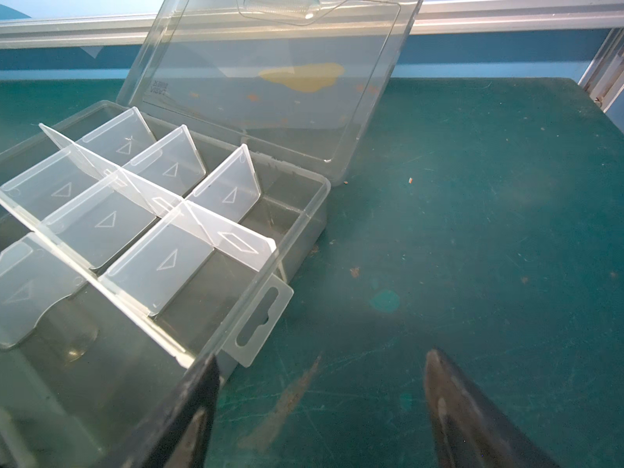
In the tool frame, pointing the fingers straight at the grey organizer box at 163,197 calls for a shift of 0.108 metres to the left and 0.020 metres up.
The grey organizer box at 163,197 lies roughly 0.158 metres from the fingertips.
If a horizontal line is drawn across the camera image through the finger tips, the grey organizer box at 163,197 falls above it.
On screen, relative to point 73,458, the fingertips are higher.
